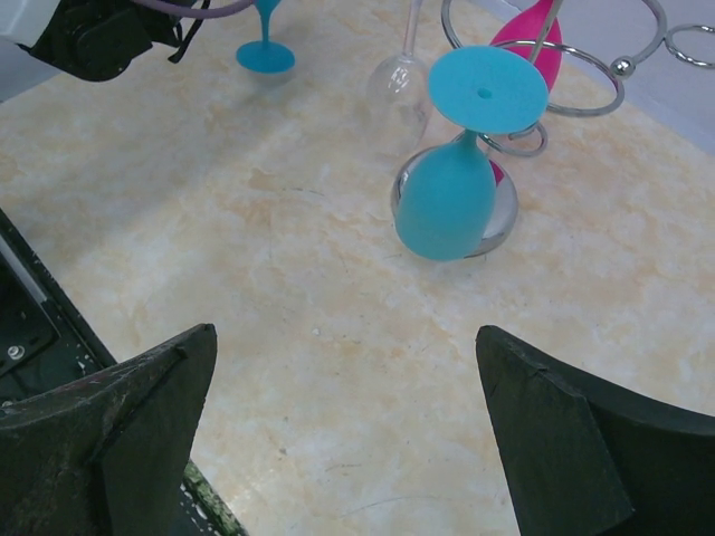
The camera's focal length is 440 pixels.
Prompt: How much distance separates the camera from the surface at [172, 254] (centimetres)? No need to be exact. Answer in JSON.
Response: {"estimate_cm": 48}

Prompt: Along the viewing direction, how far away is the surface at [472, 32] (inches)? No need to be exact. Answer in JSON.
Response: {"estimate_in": 25}

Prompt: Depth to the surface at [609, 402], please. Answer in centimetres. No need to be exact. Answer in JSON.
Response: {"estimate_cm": 8}

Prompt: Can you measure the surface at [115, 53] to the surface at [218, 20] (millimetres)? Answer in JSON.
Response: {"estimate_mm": 364}

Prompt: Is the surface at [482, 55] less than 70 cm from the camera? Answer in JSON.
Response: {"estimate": true}

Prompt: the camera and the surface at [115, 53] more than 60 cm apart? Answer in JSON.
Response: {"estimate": false}

